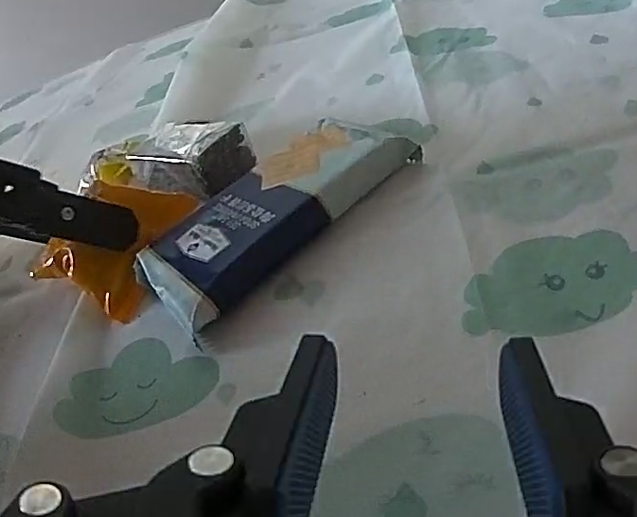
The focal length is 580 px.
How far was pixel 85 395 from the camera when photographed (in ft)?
0.701

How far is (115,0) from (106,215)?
1.194 metres

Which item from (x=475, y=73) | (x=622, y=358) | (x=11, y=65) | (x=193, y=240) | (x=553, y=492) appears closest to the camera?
(x=553, y=492)

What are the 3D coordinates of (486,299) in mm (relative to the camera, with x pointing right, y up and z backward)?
(54, -14, -183)

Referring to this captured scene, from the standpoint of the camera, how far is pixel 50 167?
409mm

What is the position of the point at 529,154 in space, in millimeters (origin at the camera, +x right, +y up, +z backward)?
(88, 43, -230)

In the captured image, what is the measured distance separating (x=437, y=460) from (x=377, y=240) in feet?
0.321

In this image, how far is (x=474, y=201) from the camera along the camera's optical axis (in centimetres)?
22.1

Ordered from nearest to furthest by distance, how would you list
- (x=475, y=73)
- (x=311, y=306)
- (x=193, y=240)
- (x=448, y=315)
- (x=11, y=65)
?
(x=448, y=315)
(x=311, y=306)
(x=193, y=240)
(x=475, y=73)
(x=11, y=65)

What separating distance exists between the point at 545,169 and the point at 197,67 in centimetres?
28.5

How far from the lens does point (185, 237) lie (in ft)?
0.793

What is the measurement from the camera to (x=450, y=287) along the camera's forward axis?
0.193 m

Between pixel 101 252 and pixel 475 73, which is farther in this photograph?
pixel 475 73

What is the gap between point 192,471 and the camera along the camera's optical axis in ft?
0.269

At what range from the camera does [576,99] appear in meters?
0.250

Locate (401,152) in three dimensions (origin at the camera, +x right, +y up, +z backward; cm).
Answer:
(3.6, 4.6, -24.9)

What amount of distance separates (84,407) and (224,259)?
8.2cm

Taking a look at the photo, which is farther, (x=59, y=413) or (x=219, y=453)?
(x=59, y=413)

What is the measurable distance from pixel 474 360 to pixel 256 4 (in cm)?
46.8

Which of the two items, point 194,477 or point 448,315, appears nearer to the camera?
point 194,477

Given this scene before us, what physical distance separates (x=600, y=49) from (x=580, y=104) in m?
0.062

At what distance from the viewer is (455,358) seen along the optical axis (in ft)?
0.562

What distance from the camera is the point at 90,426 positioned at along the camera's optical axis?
200mm
